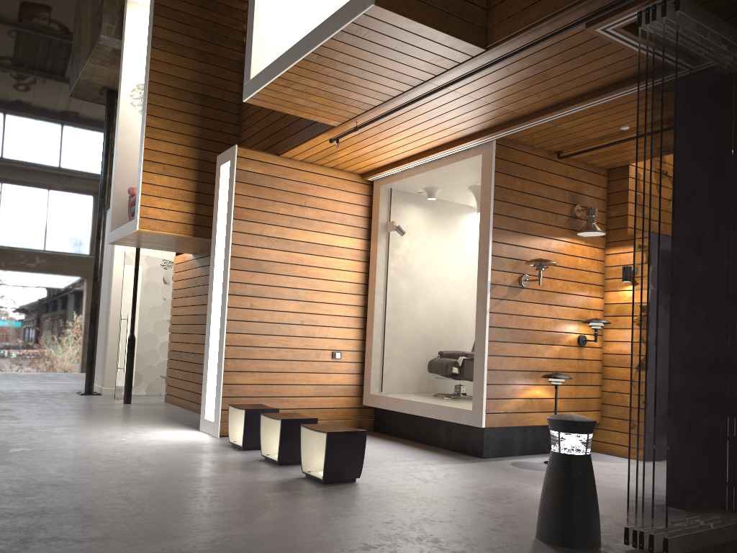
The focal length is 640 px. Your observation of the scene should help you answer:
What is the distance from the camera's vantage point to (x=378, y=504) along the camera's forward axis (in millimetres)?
4148

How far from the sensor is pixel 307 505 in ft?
13.2

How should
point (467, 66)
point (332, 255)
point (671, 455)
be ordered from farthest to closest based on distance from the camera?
point (332, 255) > point (467, 66) > point (671, 455)

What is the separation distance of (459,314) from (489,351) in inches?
90.8

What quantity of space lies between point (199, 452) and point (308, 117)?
3.17m

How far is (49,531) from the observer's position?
10.7 feet

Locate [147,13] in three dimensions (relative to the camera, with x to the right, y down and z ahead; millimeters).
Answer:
(-3083, -4108, 8879)

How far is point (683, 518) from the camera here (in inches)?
132

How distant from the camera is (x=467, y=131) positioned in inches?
234

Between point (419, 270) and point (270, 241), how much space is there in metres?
1.95

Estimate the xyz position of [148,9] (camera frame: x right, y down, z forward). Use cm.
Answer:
(-307, -417, 889)

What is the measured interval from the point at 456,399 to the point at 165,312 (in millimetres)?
5892

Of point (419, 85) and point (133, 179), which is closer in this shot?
point (419, 85)

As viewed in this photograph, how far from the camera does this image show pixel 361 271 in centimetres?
761

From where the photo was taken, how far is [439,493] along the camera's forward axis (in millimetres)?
4543

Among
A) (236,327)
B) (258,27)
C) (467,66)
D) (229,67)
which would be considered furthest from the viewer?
(229,67)

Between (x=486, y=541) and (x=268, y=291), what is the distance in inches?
163

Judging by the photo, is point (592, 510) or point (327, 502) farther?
point (327, 502)

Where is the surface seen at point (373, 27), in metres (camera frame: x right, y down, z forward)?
(0.03, -1.80, 4.09)

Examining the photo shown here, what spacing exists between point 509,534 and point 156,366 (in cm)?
832

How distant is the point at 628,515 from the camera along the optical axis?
3447 mm

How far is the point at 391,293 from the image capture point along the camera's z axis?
7.63m

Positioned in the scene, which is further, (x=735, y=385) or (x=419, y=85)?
(x=419, y=85)
